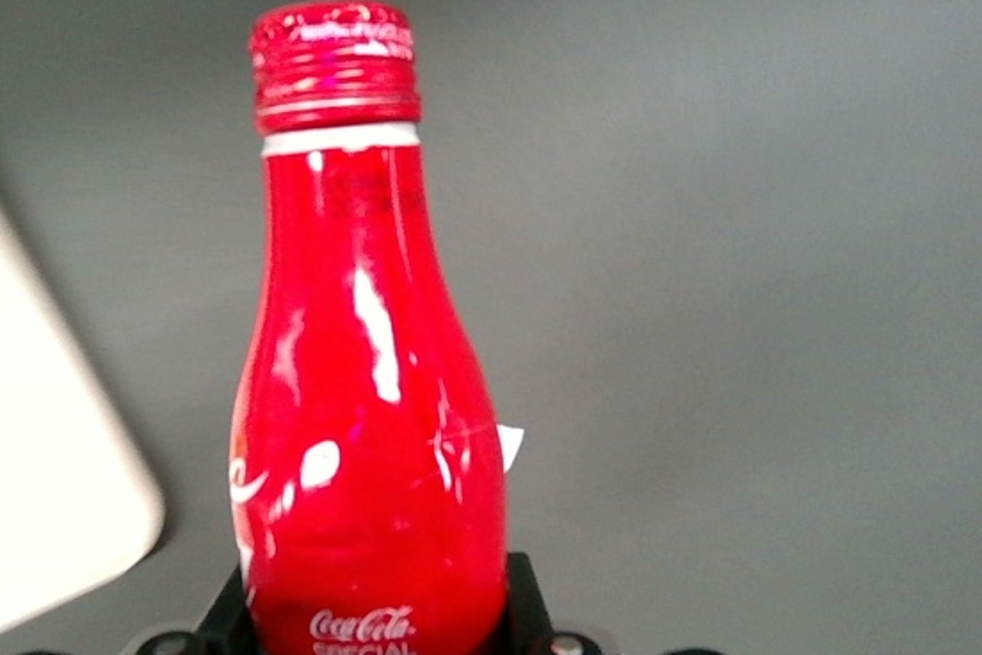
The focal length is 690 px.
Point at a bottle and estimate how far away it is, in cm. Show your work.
Position in the image: (367, 463)
Endpoints: (239, 391), (484, 386)
Size in pixels = √((484 - 239)² + (391 - 386)²) = 245 px
True size ≈ 4.3 cm
Depth = focal length × true size / size in pixels = 690 × 4.3 / 245 = 12.1 cm
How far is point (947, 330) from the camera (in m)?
0.389
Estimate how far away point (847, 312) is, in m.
0.383
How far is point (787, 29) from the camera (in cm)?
35.6
